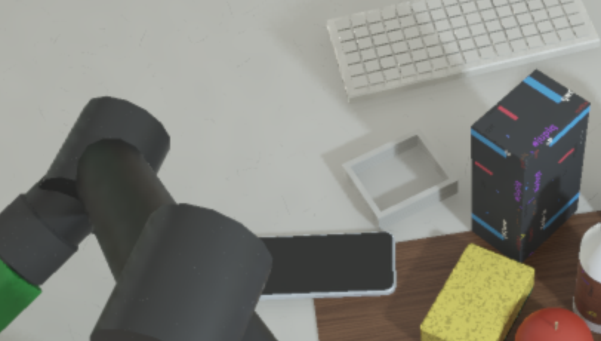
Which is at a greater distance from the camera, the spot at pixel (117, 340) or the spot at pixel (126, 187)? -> the spot at pixel (126, 187)
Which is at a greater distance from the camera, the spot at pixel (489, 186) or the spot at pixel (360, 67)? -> the spot at pixel (360, 67)
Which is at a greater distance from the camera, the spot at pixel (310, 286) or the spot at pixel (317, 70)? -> the spot at pixel (317, 70)
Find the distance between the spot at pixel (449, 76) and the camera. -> around 1.36 m
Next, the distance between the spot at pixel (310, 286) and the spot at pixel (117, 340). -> around 0.51 m
